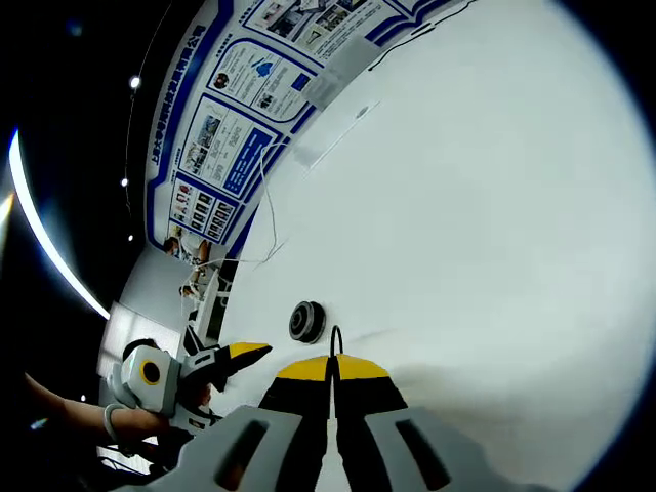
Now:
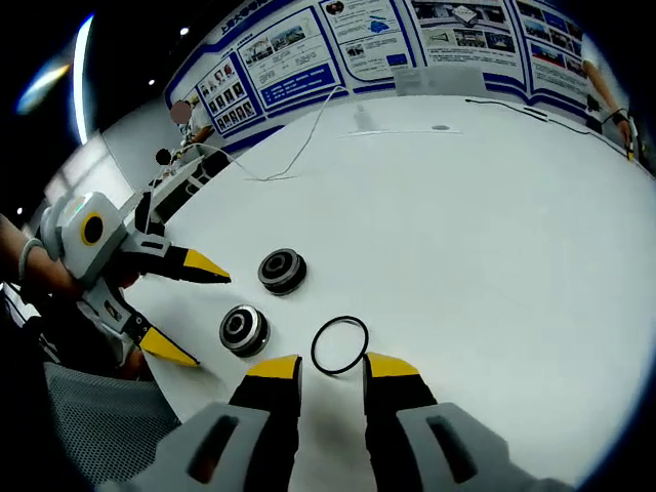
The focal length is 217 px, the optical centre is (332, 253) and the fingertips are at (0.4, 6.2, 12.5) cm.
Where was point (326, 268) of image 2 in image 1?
[339, 300]
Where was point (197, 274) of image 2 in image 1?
[245, 358]
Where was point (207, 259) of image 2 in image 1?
[247, 343]
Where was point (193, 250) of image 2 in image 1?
[234, 344]
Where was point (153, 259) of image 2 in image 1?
[208, 369]
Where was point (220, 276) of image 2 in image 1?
[262, 348]
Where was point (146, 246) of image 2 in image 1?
[198, 363]
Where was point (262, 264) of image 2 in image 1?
[290, 326]
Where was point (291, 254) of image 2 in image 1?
[304, 305]
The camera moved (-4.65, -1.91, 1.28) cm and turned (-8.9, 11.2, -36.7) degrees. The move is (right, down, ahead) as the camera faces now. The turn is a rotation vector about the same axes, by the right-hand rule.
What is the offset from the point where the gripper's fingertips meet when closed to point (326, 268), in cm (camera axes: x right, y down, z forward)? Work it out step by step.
In image 1: (339, 300)
Lens distortion: small
Without the rotation = (339, 300) rotated by (8.9, -11.2, 36.7) degrees = (280, 250)
Shift in x = 280 - 326 = -46 px
Pixels from centre = 280 - 332 = -52 px
Depth = (focal length * move right - pixels from centre * move ahead) / shift = (217 * (-4.65) - (-52) * 1.28) / (-46) = (-1009.05 - (-66.56)) / (-46) = -942.49 / (-46) = 20.5 cm
Right of the camera = (x - centre x) * depth / focal length = (326 - 332) * 20.5 / 217 = -0.6 cm
Down from the camera = (y - centre y) * depth / focal length = (268 - 253) * 20.5 / 217 = 1.4 cm
Offset = (right, down, depth) - fingertips = (-0.6, 1.4, 20.5) - (0.4, 6.2, 12.5) = (-1.0, -4.8, 8.0) cm
Between the fingers? no
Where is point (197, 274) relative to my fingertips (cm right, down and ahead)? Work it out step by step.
In image 1: (245, 358)
Lens distortion: too large to triangulate
Depth: about 16.7 cm
Right of the camera: about -12.1 cm
Down from the camera: about 1.8 cm
Offset = (right, down, depth) - fingertips = (-12.1, 1.8, 16.7) - (0.4, 6.2, 12.5) = (-12.5, -4.4, 4.2) cm
Between the fingers? no
